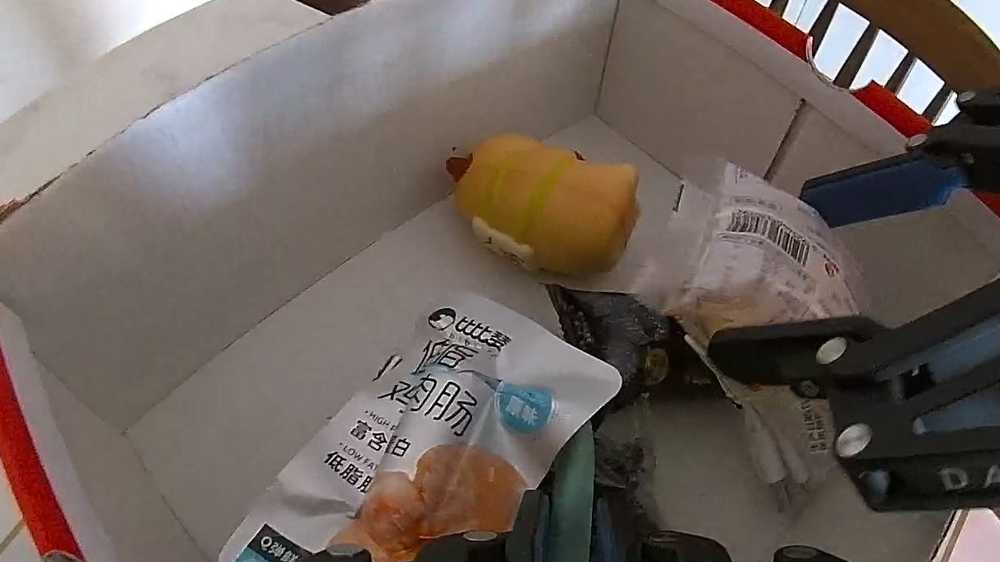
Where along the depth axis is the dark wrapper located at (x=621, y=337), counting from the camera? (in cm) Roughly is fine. around 21 cm
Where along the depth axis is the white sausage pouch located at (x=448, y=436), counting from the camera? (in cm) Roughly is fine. around 16 cm
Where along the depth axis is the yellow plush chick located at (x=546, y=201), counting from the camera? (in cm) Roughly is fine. around 22 cm
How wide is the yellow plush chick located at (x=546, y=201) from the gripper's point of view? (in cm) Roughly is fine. around 5 cm
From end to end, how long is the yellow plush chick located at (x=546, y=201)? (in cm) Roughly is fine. around 7 cm
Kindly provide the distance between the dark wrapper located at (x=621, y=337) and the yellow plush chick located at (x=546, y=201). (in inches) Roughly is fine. around 2 in
